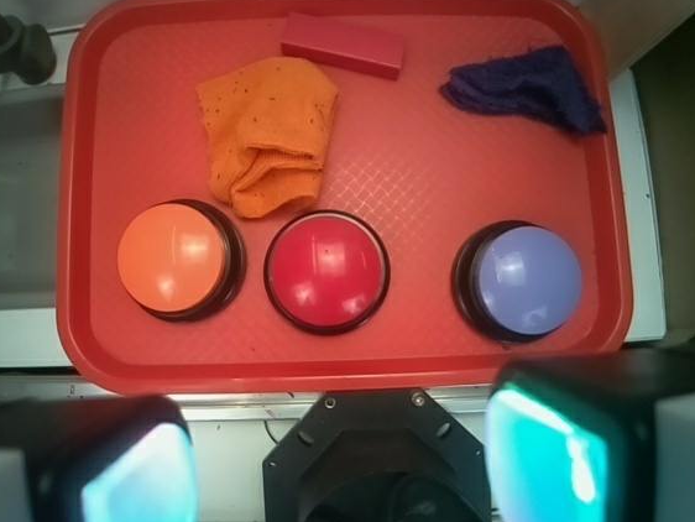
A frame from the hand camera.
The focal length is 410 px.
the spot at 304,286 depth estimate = 28.1 cm.
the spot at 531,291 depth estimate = 26.9 cm.
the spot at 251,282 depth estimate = 30.6 cm.
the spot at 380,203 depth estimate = 31.2 cm.
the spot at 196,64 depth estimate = 32.6 cm.
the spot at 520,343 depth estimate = 30.1 cm.
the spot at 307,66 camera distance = 31.1 cm.
